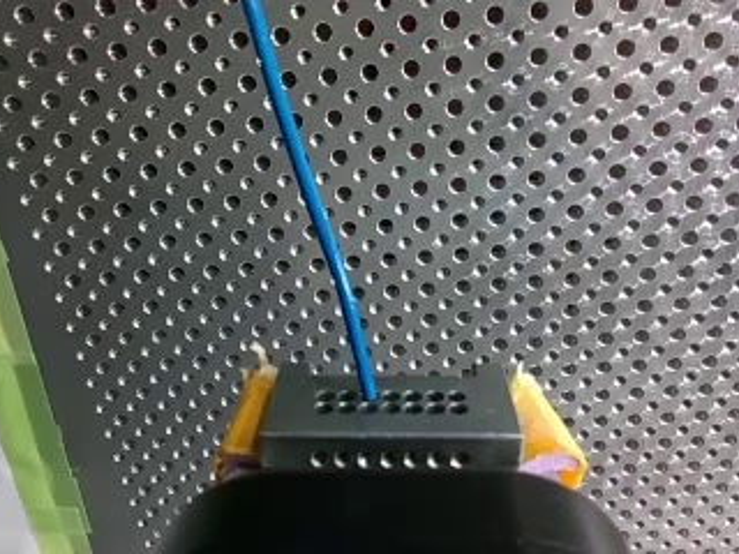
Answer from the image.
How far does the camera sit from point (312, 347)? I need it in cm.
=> 41.4 cm from the camera.
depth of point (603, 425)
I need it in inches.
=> About 16.9 in.
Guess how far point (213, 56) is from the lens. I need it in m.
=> About 0.339 m from the camera.
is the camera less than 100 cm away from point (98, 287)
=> yes
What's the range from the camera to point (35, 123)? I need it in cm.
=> Estimated at 36.2 cm.
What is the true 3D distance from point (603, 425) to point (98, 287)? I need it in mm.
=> It's about 315 mm.
